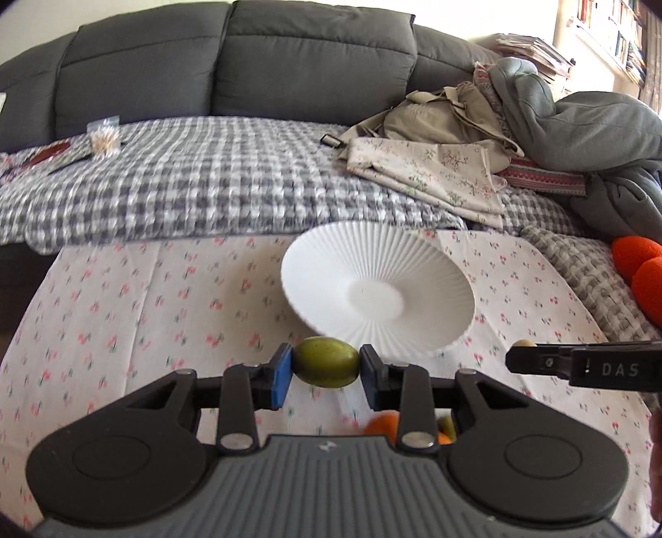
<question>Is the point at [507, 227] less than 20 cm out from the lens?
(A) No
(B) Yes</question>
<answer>A</answer>
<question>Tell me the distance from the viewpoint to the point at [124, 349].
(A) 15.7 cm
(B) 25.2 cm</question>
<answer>B</answer>
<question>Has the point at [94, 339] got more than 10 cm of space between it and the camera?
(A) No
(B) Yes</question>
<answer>B</answer>
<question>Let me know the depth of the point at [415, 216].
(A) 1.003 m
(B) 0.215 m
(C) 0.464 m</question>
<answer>C</answer>
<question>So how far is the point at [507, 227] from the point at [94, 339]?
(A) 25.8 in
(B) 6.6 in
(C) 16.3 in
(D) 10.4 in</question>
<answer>A</answer>
